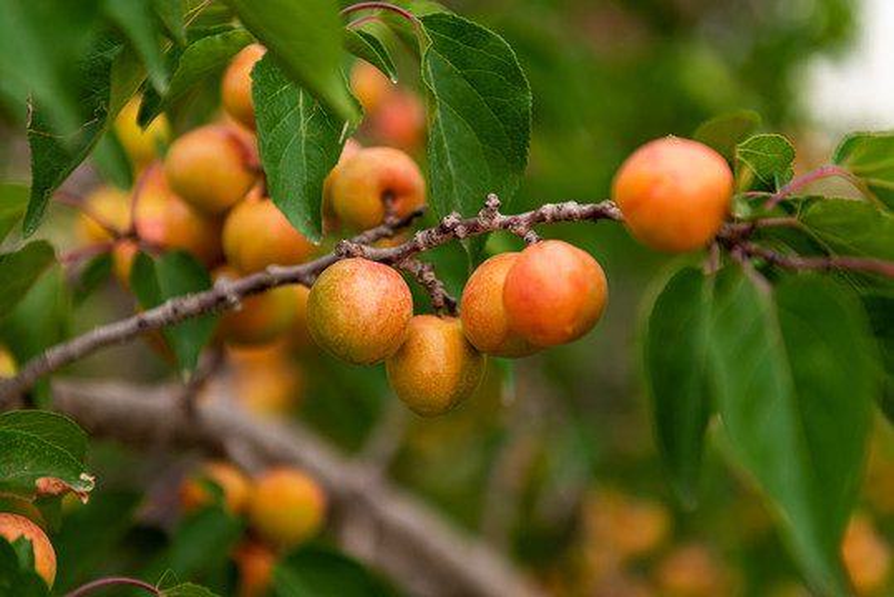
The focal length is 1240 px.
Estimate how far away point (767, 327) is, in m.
0.368
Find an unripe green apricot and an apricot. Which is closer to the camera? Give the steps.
Unripe green apricot: at (359, 310), depth ≈ 41.5 cm
Apricot: at (674, 194), depth ≈ 37.3 cm
Compare the depths: 37.3 < 41.5
Closer: apricot
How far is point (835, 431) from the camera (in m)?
0.348
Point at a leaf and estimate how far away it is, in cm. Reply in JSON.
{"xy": [473, 115], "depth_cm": 44.9}
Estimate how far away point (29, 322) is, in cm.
54.4
